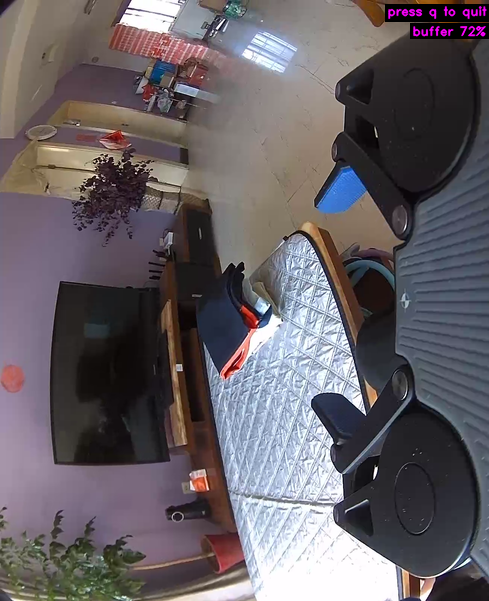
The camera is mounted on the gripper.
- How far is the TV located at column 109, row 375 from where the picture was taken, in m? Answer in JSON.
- {"answer_m": 1.36}
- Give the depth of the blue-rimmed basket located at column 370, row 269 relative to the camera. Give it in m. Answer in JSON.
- {"answer_m": 0.78}
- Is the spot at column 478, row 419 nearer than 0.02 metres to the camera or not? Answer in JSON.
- {"answer": false}
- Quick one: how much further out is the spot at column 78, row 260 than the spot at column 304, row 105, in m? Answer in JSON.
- {"answer_m": 0.52}
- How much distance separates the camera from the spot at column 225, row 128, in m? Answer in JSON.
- {"answer_m": 2.26}
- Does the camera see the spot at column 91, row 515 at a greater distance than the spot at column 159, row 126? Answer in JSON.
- {"answer": false}
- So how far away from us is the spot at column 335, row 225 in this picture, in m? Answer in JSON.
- {"answer_m": 1.07}
